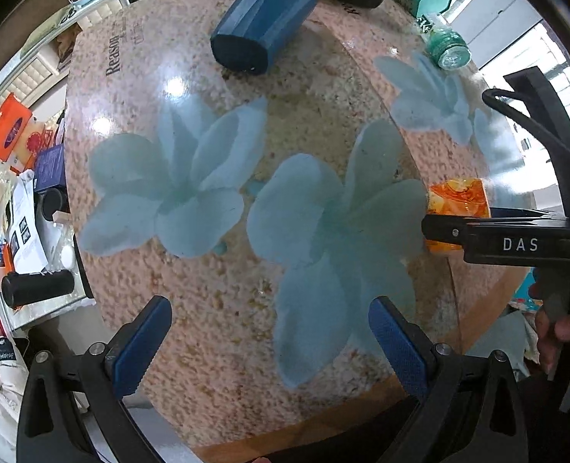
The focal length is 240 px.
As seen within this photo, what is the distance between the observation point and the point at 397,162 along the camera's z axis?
0.651 ft

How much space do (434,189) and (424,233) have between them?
0.039 m

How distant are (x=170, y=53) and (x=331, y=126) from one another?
189mm

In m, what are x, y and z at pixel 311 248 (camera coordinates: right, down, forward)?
(0.021, 0.013, 0.182)

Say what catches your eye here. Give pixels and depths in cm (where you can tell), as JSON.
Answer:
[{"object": "dark blue cup", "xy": [263, 21]}, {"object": "table", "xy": [317, 160], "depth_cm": 18.7}, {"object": "green bottle", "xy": [446, 46]}]

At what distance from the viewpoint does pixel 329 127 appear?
0.191 metres

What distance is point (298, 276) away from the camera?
0.180 metres

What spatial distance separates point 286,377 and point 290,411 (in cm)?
4.2

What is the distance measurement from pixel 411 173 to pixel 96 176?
0.296 meters

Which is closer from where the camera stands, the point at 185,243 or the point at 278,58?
the point at 185,243

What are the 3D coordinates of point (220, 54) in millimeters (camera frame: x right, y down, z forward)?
(-55, -156, 159)

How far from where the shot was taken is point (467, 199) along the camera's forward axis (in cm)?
14.0

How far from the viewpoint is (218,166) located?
17.6 centimetres

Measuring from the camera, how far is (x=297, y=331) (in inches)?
6.96

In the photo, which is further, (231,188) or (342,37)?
(342,37)

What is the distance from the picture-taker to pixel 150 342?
0.259ft

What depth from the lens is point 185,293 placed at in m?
0.167
